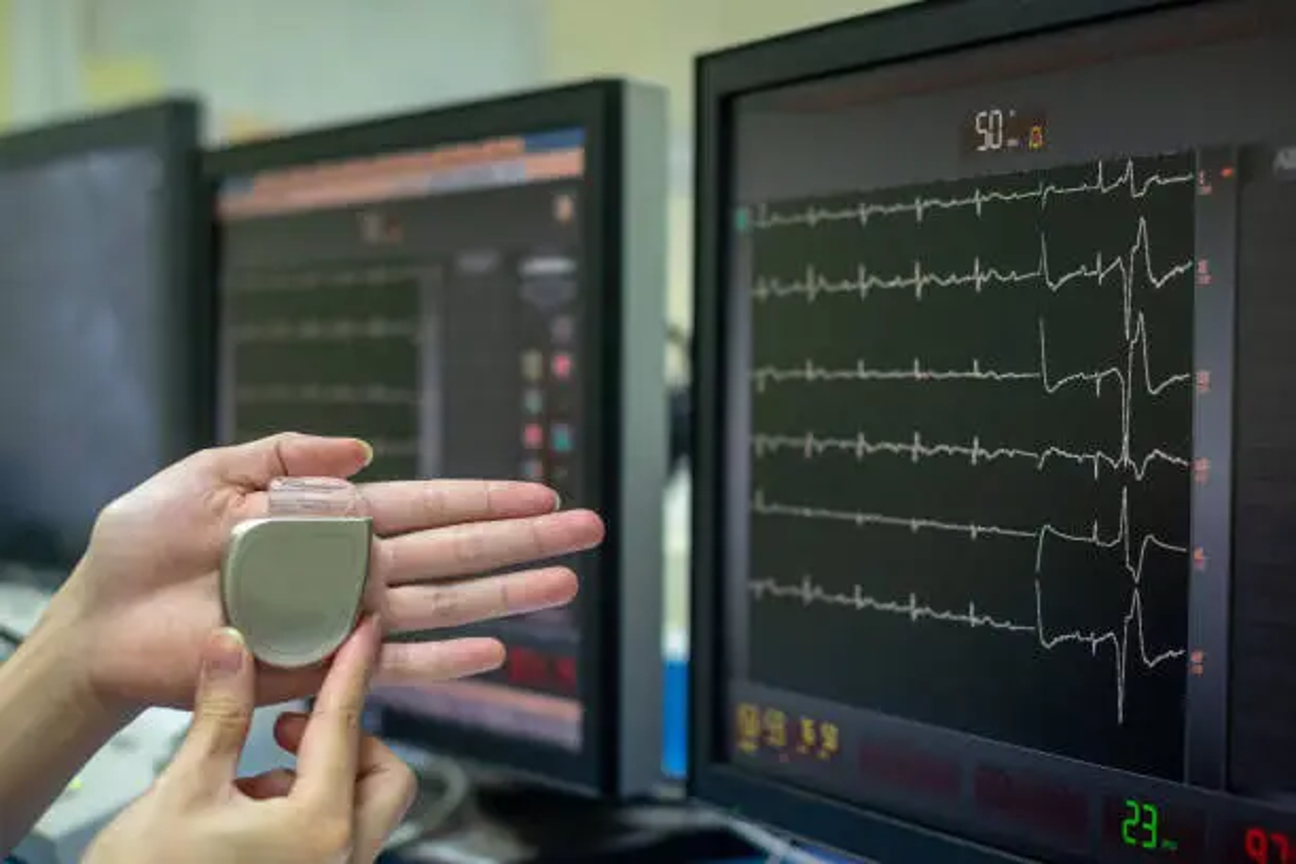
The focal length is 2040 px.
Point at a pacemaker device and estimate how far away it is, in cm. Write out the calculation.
Location: (299, 572)
Edges: (270, 663), (329, 479)
Size in the image = sqrt((329 - 270)^2 + (663 - 479)^2) = 193 px
True size: about 6.5 cm
Distance = focal length * true size / size in the image = 2040 * 6.5 / 193 = 68.7 cm
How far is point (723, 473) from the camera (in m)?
0.814
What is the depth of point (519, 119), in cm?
87.5
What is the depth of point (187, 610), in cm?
72.8
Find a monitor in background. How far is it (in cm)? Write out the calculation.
Location: (479, 375)
Edges: (403, 121), (613, 795)
Size in the image = sqrt((613 - 403)^2 + (795 - 121)^2) = 706 px
True size: about 31.0 cm
Distance = focal length * true size / size in the image = 2040 * 31.0 / 706 = 89.6 cm
